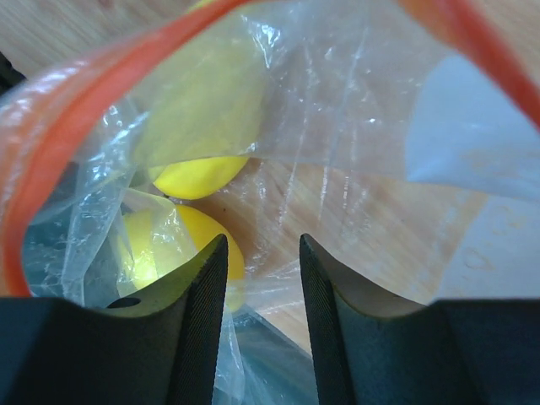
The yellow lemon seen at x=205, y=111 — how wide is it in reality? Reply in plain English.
The yellow lemon seen at x=205, y=111: about 3 inches.

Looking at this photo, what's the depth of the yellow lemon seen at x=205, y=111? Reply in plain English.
That's 8 inches.

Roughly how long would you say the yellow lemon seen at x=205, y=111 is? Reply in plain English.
I'd put the yellow lemon seen at x=205, y=111 at 4 inches.

